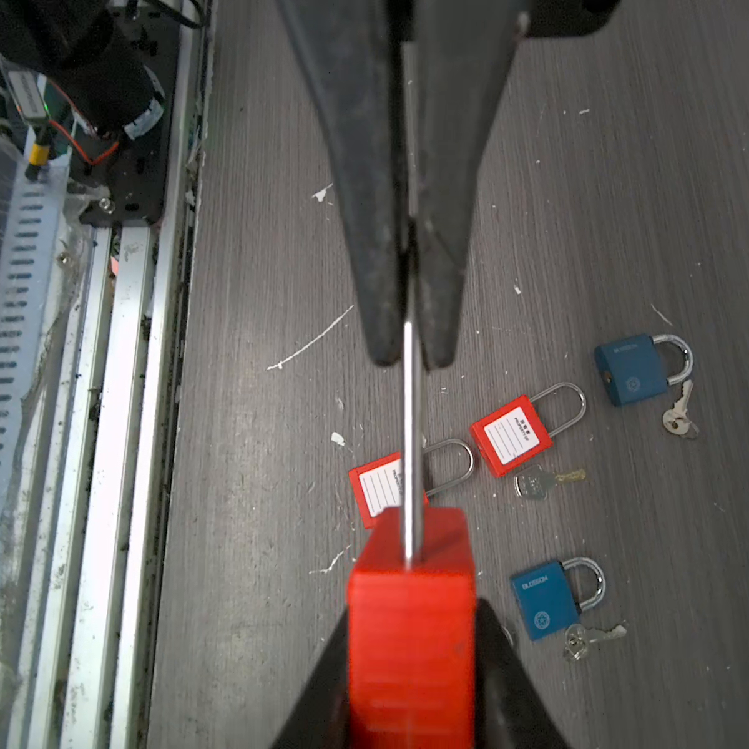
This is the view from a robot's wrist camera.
which one closer to gripper, the key at (582, 638) or the red padlock at (512, 435)?
Answer: The red padlock.
What is the forward (approach-axis) distance from the jaw tips to the blue padlock at (628, 360)? Roughly is fine.
Answer: 22 cm.
In order to align with the blue padlock at (628, 360), should the arm translate left or right?
Answer: Right.
